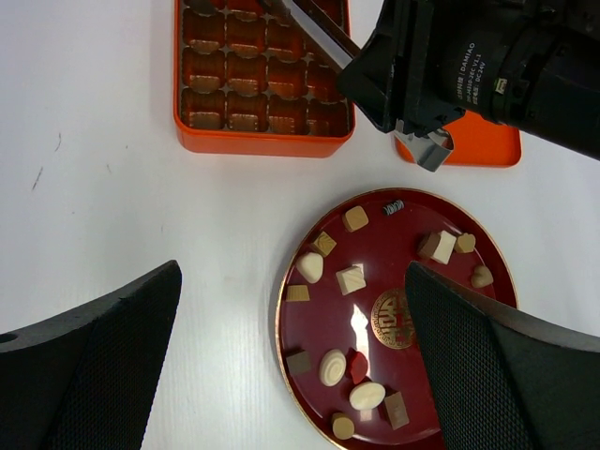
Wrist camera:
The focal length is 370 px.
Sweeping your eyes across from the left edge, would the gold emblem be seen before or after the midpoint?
After.
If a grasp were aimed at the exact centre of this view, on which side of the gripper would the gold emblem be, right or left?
Right.
